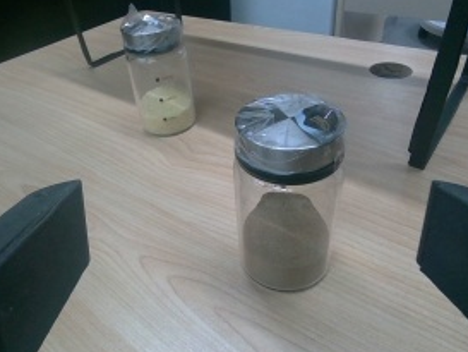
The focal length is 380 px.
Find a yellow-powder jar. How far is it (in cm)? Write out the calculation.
Position in the image: (158, 71)
Edge pixels: (148, 11), (170, 135)
Apparent size = sqrt((170 - 148)**2 + (135 - 11)**2) = 126 px
True size ~ 13.0 cm
Distance from the camera = focal length * true size / apparent size = 380 * 13.0 / 126 = 39.2 cm
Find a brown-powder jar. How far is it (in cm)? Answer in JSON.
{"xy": [290, 191], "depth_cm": 19.8}
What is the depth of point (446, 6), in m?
1.42
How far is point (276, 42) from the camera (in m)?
0.64
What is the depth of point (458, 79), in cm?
46.8
